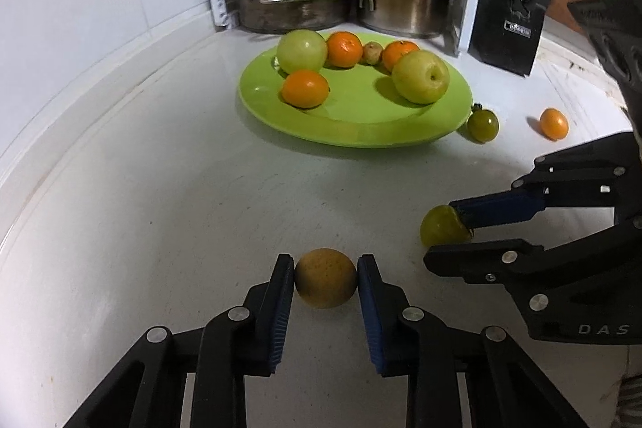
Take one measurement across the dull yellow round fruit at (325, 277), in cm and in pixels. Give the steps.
Actual size ≈ 2.6 cm
Edge pixels: (325, 248), (325, 308)
Size in the image = 308 - 248 = 60 px
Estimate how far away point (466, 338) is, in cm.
6.8
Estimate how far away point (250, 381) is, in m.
0.107
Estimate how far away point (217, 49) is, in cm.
35.1
